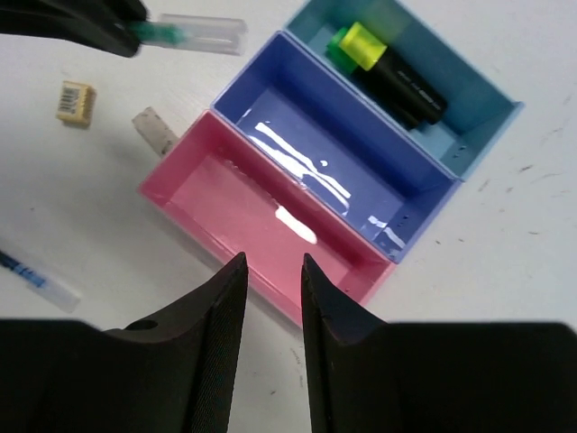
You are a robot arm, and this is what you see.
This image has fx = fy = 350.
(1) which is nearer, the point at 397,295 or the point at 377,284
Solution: The point at 377,284
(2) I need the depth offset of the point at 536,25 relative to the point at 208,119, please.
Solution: 0.086 meters
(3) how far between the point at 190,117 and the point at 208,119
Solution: 0.071 meters
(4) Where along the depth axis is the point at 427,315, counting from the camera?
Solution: 0.312 meters
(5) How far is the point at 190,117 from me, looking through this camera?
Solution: 0.308 meters
